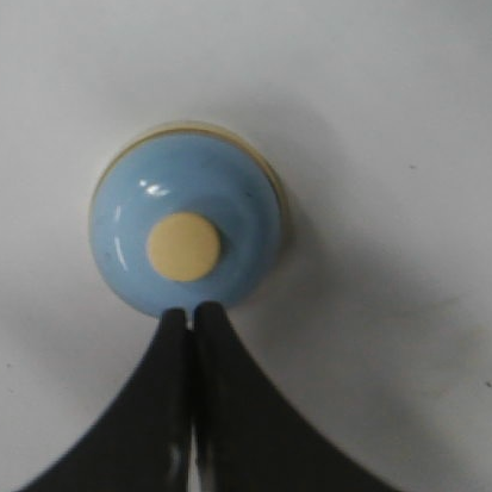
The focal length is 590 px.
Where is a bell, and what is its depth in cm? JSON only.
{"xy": [186, 232], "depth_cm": 15.3}
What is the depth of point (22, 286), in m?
0.201
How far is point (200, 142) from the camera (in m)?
0.165
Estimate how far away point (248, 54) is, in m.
0.187
